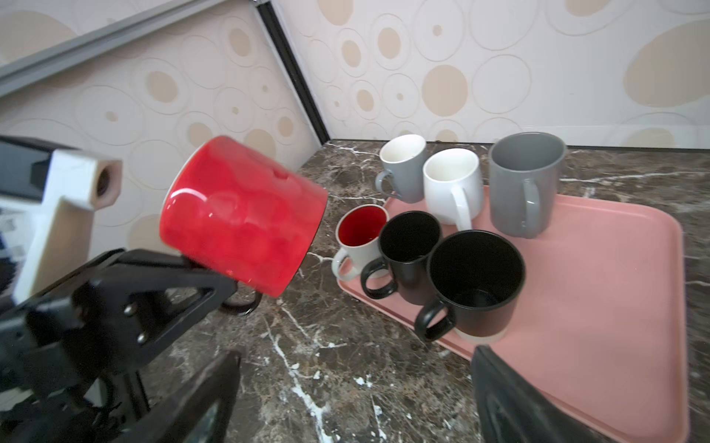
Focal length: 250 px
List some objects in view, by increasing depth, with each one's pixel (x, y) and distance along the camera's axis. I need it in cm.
1. pink tray: [597, 326], 26.1 cm
2. black mug: [477, 277], 30.8 cm
3. gray mug: [525, 168], 34.5 cm
4. white mug: [453, 191], 36.0 cm
5. black mug: [406, 243], 36.2 cm
6. white mug: [357, 232], 41.5 cm
7. gray mug: [403, 158], 47.3 cm

